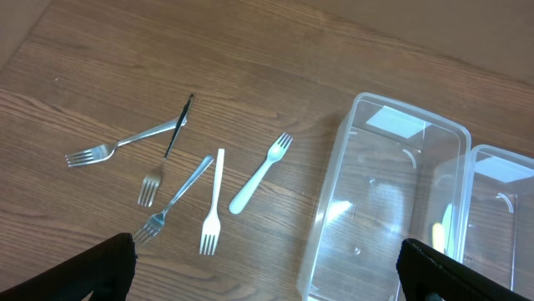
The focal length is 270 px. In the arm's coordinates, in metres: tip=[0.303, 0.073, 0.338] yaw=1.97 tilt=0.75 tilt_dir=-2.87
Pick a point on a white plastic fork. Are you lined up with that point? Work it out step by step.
White plastic fork: pixel (212, 222)
Where the gripper would land if it went straight down: (240, 234)
Error right in the image ~ -0.045 m
Error up in the image ~ 0.017 m
Image right, in the arm's axes = (cos(yaw), sin(yaw)) = (cos(1.97), sin(1.97)) = (-0.389, 0.921)
Image up, in the arm's axes = (-sin(yaw), cos(yaw)) = (-0.921, -0.389)
Move = error right * image right + error up * image up = -0.045 * (-0.389, 0.921) + 0.017 * (-0.921, -0.389) = (0.002, -0.048) m
New position = tip + move = (0.303, 0.073) + (0.002, -0.048) = (0.305, 0.025) m
Distance to move = sqrt(0.002**2 + (-0.048)**2) = 0.048 m
Lined up (within 0.02 m)? 0.048 >= 0.02, so no
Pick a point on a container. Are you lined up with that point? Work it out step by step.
Container: pixel (394, 191)
Where the gripper would land if it went straight down: (240, 234)
Error right in the image ~ 0.263 m
Error up in the image ~ 0.073 m
Image right, in the arm's axes = (cos(yaw), sin(yaw)) = (cos(1.97), sin(1.97)) = (-0.389, 0.921)
Image up, in the arm's axes = (-sin(yaw), cos(yaw)) = (-0.921, -0.389)
Move = error right * image right + error up * image up = 0.263 * (-0.389, 0.921) + 0.073 * (-0.921, -0.389) = (-0.170, 0.214) m
New position = tip + move = (0.303, 0.073) + (-0.170, 0.214) = (0.133, 0.287) m
Distance to move = sqrt((-0.170)**2 + 0.214**2) = 0.273 m
Lined up (within 0.02 m)? 0.273 >= 0.02, so no
